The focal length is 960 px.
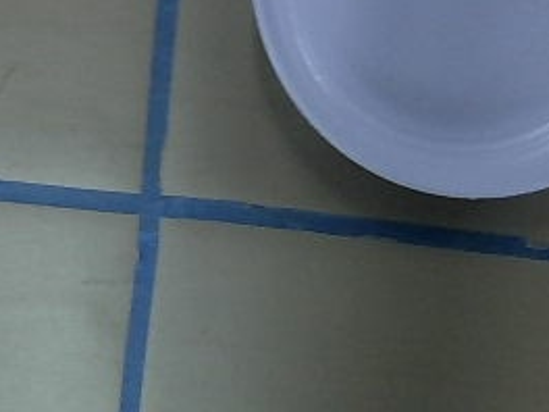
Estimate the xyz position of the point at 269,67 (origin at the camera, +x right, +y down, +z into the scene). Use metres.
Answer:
(-0.003, -0.063, 0.452)

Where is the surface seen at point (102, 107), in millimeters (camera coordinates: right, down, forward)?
(-79, -46, 445)

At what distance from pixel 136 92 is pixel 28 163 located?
0.198 feet

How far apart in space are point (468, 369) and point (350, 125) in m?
0.134

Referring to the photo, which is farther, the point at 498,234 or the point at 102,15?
the point at 498,234

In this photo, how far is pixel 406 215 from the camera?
0.465 metres

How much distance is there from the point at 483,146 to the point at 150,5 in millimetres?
164

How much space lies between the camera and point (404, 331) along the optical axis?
18.57 inches

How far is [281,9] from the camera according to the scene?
0.436 m

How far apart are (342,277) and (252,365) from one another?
0.198 ft

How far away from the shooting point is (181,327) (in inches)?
18.12

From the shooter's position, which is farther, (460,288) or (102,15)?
(460,288)

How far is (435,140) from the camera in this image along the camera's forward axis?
0.454 m

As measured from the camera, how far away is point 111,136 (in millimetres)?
447

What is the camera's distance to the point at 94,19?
441mm

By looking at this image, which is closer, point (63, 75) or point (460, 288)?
point (63, 75)

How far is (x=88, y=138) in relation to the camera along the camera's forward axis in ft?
1.464

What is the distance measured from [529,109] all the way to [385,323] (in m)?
0.118

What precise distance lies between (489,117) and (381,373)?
130 mm

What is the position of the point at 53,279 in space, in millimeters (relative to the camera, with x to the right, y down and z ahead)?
(-105, 35, 451)

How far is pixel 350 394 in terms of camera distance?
47.2cm
